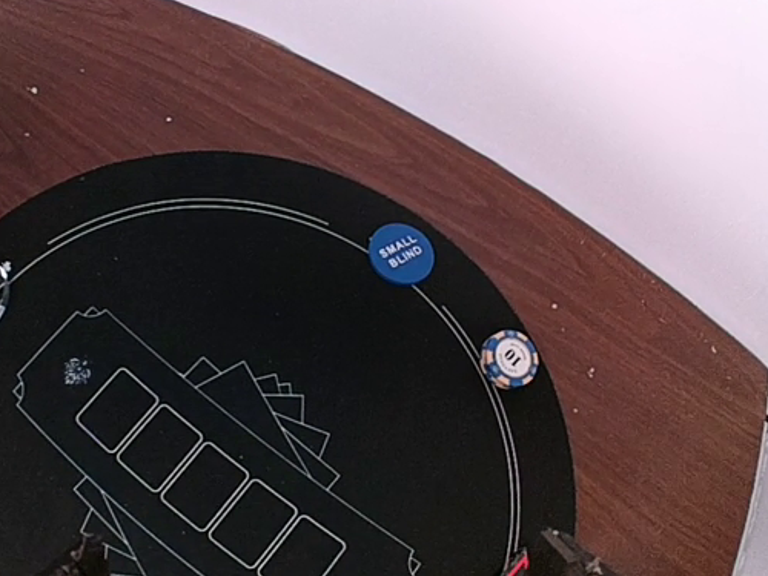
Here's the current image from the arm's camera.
Input: Does the blue small-blind disc surpass 11 cm in width? Format: JSON
Output: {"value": false}
Input: Range to the blue small-blind disc, in cm? Format: JSON
Output: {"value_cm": 36.7}
Input: Find the distance between the poker chip located at (509, 360) and the blue small-blind disc located at (403, 254). (Unit: cm) Format: JSON
Output: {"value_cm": 10.5}
